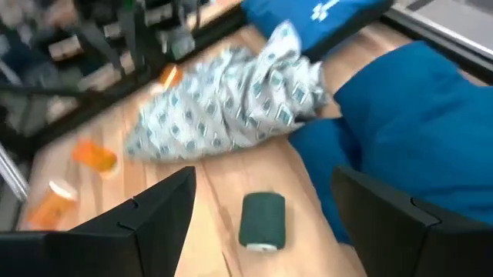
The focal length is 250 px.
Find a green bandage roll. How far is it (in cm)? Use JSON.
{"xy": [263, 226], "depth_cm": 24.6}
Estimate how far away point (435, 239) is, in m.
0.055
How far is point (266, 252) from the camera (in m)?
0.274
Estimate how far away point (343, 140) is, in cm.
26.9
